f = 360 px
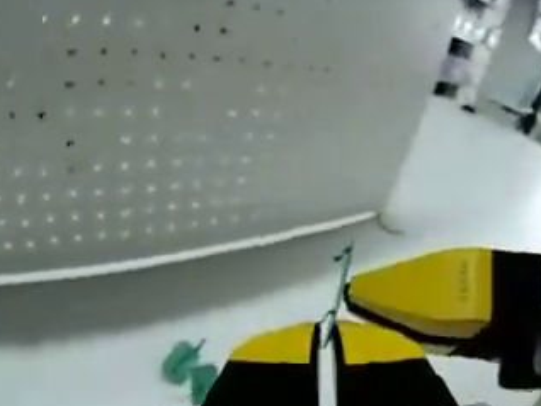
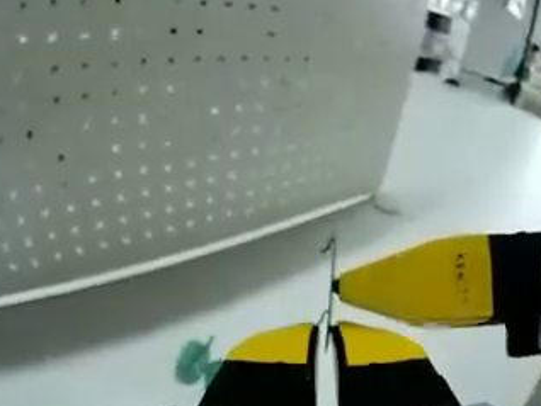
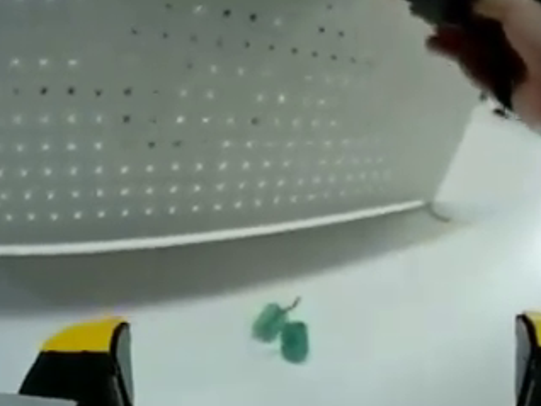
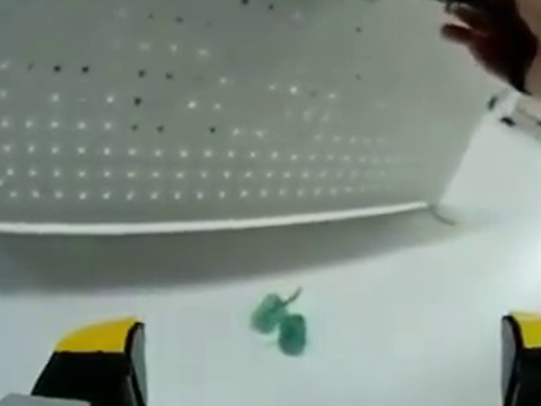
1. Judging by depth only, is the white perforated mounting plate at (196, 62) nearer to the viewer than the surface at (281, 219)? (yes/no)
yes
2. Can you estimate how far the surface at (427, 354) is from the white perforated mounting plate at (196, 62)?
about 370 millimeters
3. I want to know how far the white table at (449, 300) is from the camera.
about 414 millimeters
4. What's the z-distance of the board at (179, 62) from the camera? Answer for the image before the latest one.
about 292 millimeters
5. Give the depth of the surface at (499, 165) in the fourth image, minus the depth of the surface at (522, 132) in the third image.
-501 millimeters
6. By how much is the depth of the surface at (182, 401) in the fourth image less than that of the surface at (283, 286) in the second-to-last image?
145 millimeters
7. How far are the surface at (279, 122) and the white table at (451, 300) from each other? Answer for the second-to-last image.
about 307 millimeters
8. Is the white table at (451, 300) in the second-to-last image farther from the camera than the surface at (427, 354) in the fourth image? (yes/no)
yes
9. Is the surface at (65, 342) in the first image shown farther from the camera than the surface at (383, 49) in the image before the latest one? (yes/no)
no
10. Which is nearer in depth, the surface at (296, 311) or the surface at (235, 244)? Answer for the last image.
the surface at (296, 311)
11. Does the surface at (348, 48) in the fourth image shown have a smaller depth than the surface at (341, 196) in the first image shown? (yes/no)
yes
